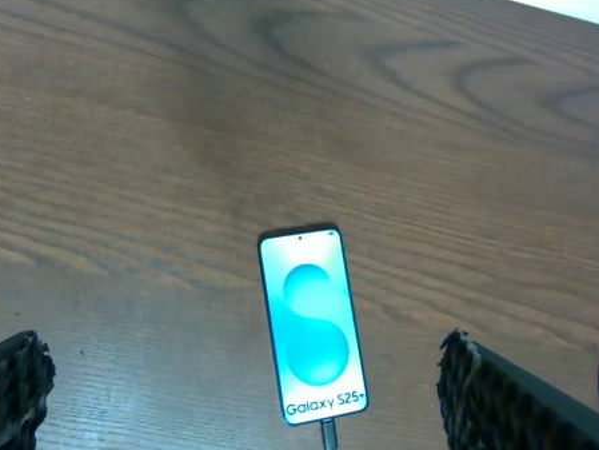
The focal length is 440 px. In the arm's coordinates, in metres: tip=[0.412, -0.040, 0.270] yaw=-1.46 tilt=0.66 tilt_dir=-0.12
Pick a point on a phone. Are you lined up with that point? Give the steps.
Phone: at (319, 367)
Spot straight below the gripper: (190, 309)
Error right in the image ~ 0.107 m
Error up in the image ~ -0.048 m
Image right, in the arm's axes = (cos(yaw), sin(yaw)) = (cos(-1.46), sin(-1.46)) = (0.111, -0.994)
Image up, in the arm's axes = (-sin(yaw), cos(yaw)) = (0.994, 0.111)
Move = error right * image right + error up * image up = 0.107 * (0.111, -0.994) + (-0.048) * (0.994, 0.111) = (-0.036, -0.112) m
New position = tip + move = (0.412, -0.040) + (-0.036, -0.112) = (0.376, -0.152) m
Length of the move = sqrt((-0.036)**2 + (-0.112)**2) = 0.118 m
Lined up (within 0.02 m)? 0.118 >= 0.02, so no
